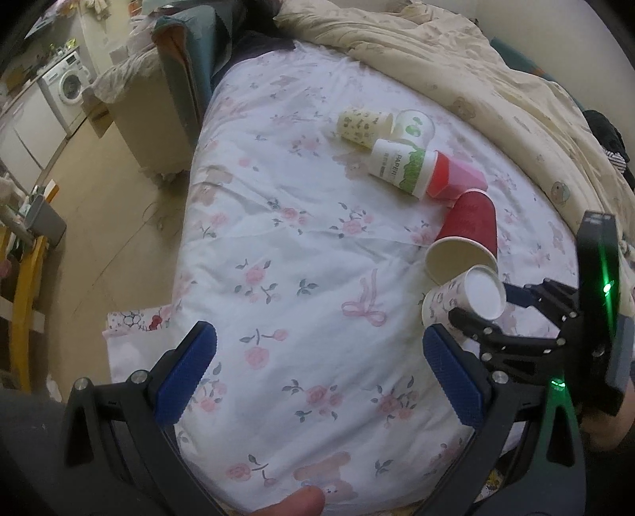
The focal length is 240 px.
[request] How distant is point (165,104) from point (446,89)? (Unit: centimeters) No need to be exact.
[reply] 74 centimeters
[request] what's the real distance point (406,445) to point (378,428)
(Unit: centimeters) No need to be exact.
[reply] 4 centimeters
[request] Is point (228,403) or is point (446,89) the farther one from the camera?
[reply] point (446,89)
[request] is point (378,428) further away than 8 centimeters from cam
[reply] yes
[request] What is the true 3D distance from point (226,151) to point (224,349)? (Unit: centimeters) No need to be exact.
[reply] 26 centimeters
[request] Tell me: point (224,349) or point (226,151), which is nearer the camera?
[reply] point (224,349)
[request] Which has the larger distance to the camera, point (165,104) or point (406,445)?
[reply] point (165,104)
